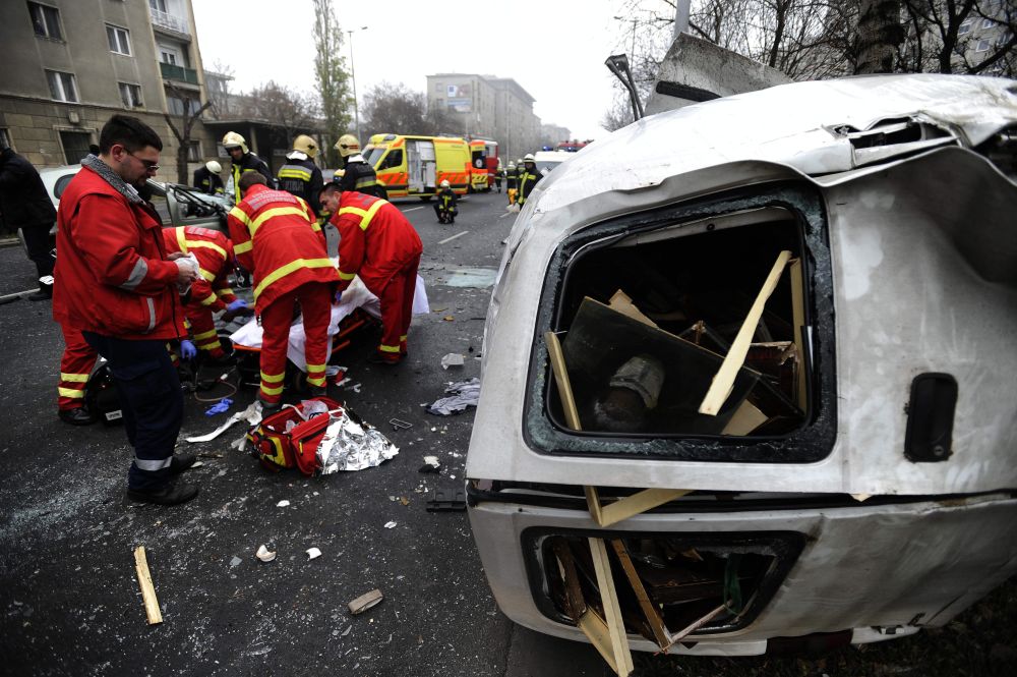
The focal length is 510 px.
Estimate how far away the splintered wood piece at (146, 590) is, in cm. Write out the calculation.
Endpoints: (137, 546), (156, 624)
Real size ~ 36.2 cm
Size in the image = sqrt((156 - 137)**2 + (624 - 546)**2) = 80 px
Depth = focal length * real size / size in the image = 510 * 36.2 / 80 = 230.8 cm
